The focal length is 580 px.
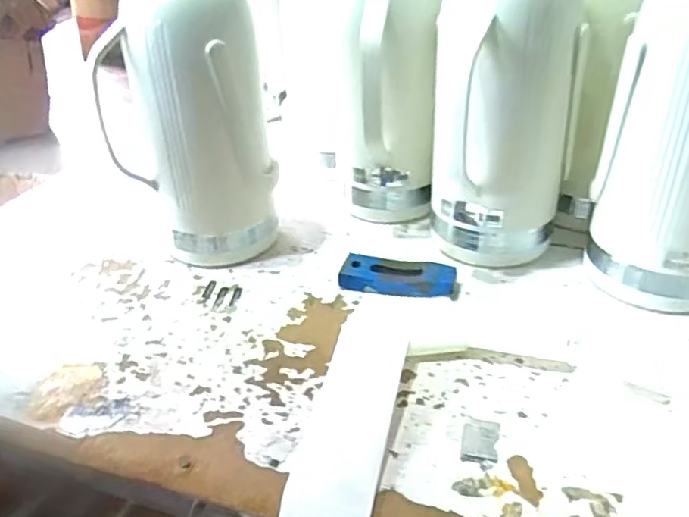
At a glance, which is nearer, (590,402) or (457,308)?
(590,402)

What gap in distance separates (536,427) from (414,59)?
457 millimetres

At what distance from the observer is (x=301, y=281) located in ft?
2.387

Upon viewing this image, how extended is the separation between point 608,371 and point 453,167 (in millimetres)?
283

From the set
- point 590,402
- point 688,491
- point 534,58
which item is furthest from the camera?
point 534,58

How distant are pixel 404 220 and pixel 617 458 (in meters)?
0.445

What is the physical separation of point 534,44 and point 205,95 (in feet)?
1.148

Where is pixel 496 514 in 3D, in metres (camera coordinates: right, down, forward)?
(0.117, 0.197, 0.449)

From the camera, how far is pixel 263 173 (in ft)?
2.391

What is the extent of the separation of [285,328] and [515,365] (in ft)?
0.815

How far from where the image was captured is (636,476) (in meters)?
0.470

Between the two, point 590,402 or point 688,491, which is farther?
point 590,402

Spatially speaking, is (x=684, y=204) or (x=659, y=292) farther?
(x=659, y=292)

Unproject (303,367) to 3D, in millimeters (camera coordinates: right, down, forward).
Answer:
(-41, 110, 592)

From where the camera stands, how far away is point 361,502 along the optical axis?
45.7 cm

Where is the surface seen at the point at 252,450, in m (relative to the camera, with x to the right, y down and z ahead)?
(-0.080, 0.167, 0.507)

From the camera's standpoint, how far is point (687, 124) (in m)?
0.541

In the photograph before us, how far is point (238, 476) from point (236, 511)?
28 millimetres

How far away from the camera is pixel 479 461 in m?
0.490

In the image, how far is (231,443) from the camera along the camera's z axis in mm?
516

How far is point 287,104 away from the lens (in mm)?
1002

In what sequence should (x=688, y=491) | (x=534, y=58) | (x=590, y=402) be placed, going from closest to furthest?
(x=688, y=491) < (x=590, y=402) < (x=534, y=58)

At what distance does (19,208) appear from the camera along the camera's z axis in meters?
0.924
